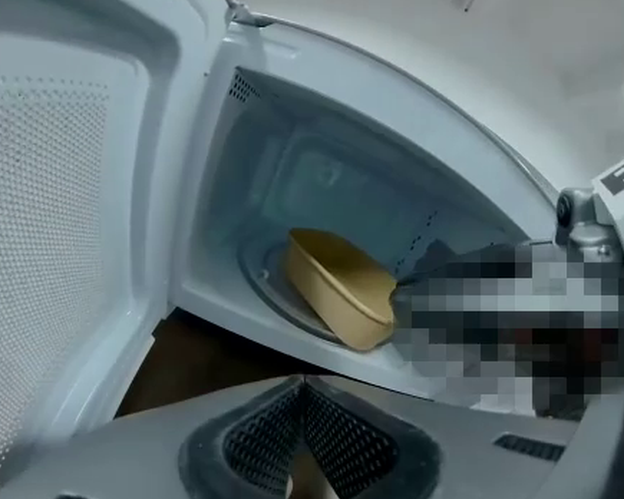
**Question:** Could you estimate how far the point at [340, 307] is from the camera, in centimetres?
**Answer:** Roughly 18.9 centimetres

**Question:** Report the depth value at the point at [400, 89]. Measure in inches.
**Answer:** Roughly 4.1 inches

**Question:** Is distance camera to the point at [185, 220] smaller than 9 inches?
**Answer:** Yes

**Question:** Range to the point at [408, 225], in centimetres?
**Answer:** Roughly 39.5 centimetres

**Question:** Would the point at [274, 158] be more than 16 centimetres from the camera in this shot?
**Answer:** Yes

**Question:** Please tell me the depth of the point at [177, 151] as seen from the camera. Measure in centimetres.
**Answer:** Roughly 10.9 centimetres

